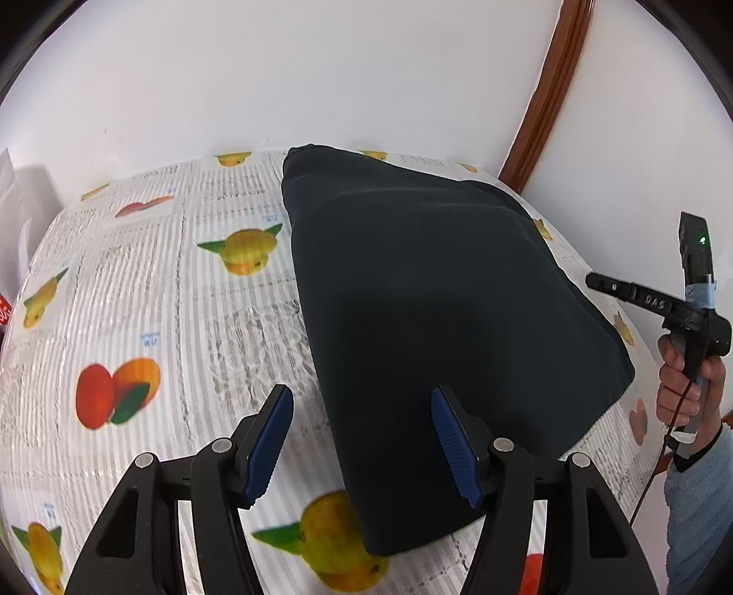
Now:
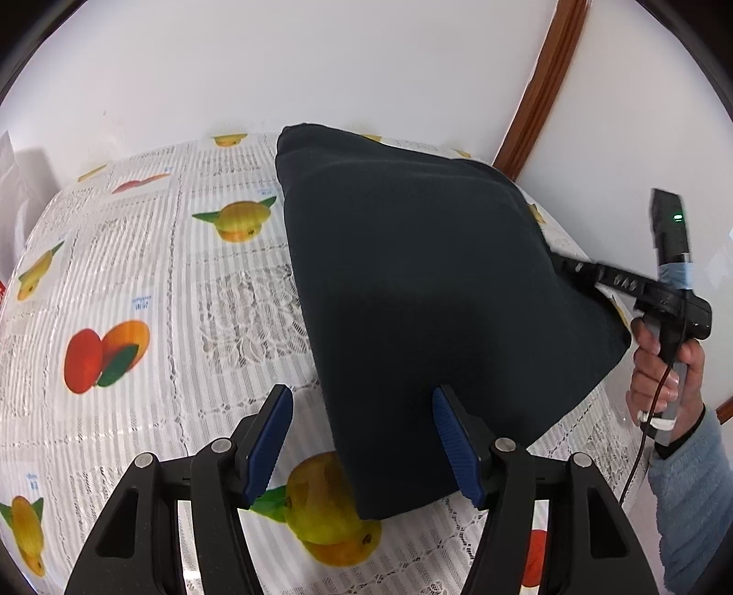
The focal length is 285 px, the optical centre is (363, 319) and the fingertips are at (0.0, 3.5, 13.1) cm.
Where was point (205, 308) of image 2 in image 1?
[214, 348]
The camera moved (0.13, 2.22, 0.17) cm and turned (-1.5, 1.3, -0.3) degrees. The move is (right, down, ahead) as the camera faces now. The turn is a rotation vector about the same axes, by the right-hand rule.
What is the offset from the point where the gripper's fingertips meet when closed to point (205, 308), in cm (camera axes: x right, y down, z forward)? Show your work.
In image 1: (214, 348)
Lens distortion: too large to triangulate
Estimated depth ≈ 17.6 cm
Right of the camera ≈ -11.0 cm
Down from the camera ≈ -0.7 cm
Offset = (right, down, depth) - fingertips = (-11.0, -0.7, 17.6) - (0.0, 3.5, 13.1) = (-11.0, -4.2, 4.5) cm
Between the fingers? no
